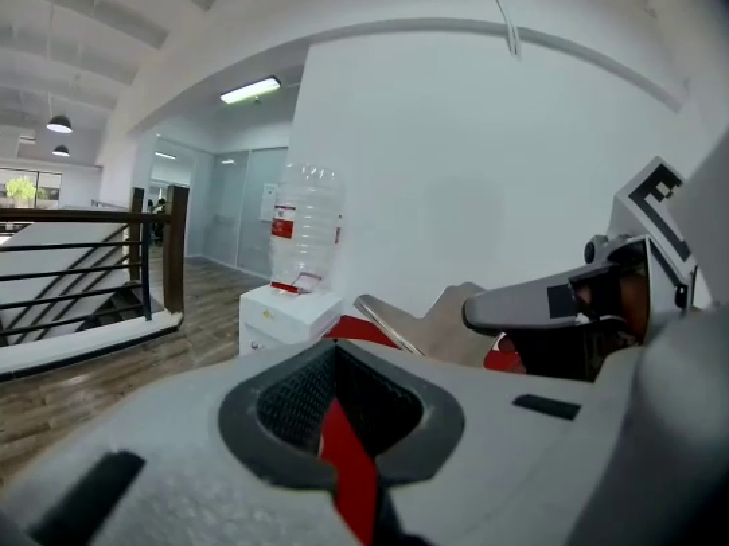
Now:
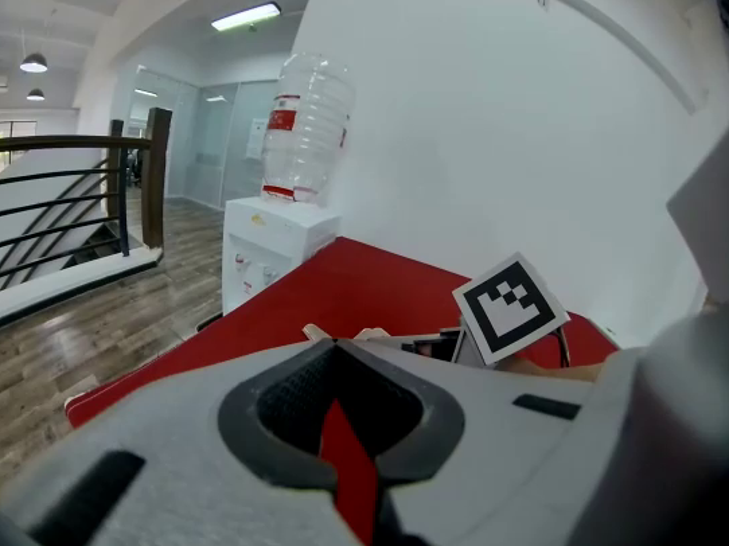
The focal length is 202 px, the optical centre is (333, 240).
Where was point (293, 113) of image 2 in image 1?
[291, 223]
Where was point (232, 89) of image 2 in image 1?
[243, 156]
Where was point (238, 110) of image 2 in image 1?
[250, 176]
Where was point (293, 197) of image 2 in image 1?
[298, 291]
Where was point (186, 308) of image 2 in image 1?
hidden
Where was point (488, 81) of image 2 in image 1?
[469, 154]
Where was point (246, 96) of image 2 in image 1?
[257, 162]
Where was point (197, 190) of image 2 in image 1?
[215, 249]
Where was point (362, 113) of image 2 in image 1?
[354, 203]
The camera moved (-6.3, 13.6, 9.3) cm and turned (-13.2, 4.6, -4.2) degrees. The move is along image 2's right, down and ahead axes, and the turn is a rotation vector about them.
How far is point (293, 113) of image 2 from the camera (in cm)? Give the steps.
Same point in image 1: (291, 223)
Lens distortion: too large to triangulate
Depth by eye ≈ 48.4 cm
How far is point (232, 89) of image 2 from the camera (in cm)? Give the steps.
Same point in image 1: (243, 156)
Lens distortion: too large to triangulate
Depth by eye ≈ 291.4 cm
